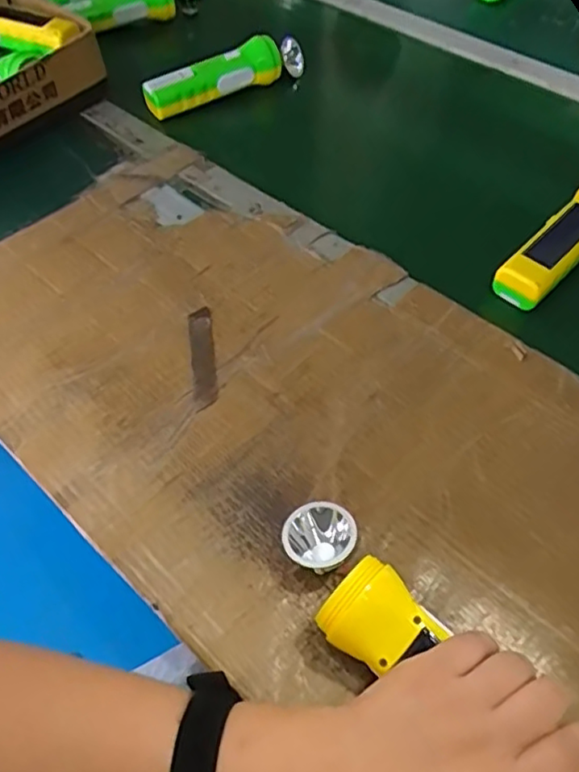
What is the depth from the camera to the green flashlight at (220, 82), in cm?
69.7
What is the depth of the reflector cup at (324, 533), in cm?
36.7
